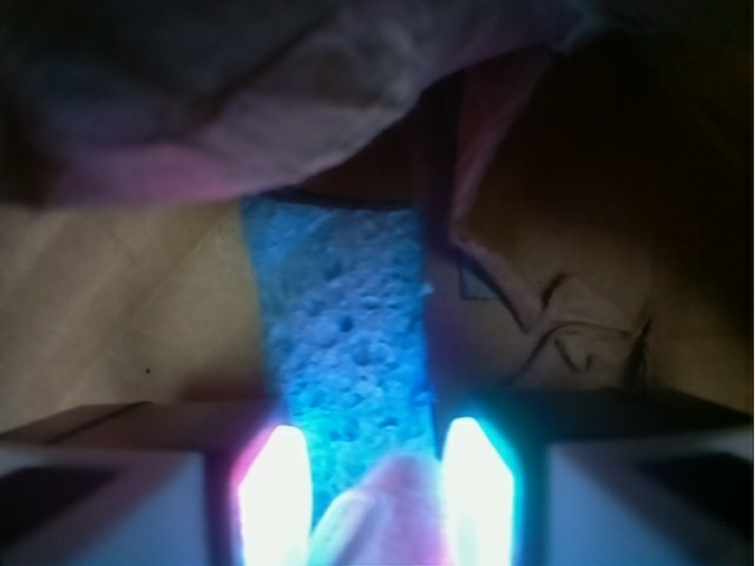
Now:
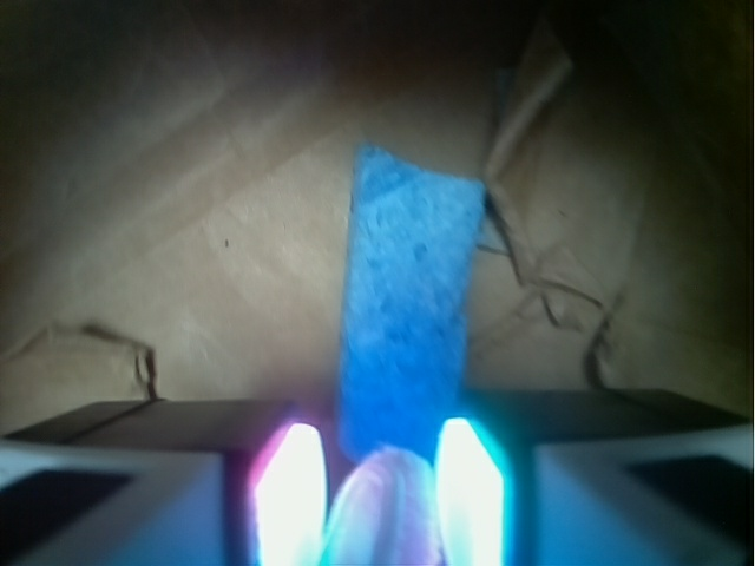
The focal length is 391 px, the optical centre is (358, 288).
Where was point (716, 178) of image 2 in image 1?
[733, 140]
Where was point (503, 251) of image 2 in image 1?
[493, 297]
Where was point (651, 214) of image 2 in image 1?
[666, 205]
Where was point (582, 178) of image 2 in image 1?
[573, 183]
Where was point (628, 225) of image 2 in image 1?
[641, 227]
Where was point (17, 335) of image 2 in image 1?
out of view
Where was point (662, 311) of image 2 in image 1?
[697, 319]
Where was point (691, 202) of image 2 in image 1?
[709, 177]
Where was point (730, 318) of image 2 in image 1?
out of view
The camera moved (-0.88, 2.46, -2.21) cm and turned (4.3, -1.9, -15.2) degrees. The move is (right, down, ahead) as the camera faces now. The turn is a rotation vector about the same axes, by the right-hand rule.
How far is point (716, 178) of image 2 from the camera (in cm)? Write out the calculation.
Match in image 1: (733, 140)
Lens distortion: too large to triangulate
Estimated depth ≈ 9.0 cm
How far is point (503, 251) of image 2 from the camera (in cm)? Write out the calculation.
Match in image 1: (493, 297)
Lens distortion: small
With the camera's turn undone = (493, 297) rotated by (-4.3, 1.9, 15.2) degrees = (498, 364)
Disparity in y = 364 − 251 = 113 px
Pixels from centre = 364 − 288 = 76 px
Depth = (focal length × move down − pixels from centre × move ahead) ÷ disparity = (391 × 2.46 − 76 × (-2.21)) ÷ 113 = (961.86 − (-167.96)) ÷ 113 = 1129.82 ÷ 113 = 10.0 cm
